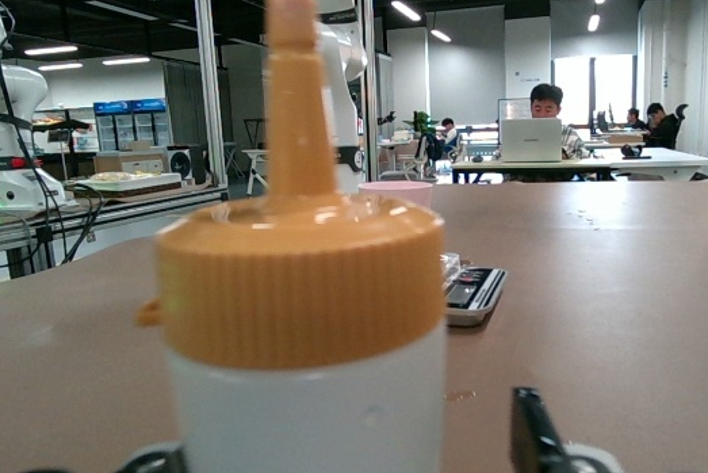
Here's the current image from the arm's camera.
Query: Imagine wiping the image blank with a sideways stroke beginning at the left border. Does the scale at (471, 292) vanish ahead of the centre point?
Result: no
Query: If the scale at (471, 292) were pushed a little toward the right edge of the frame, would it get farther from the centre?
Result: yes
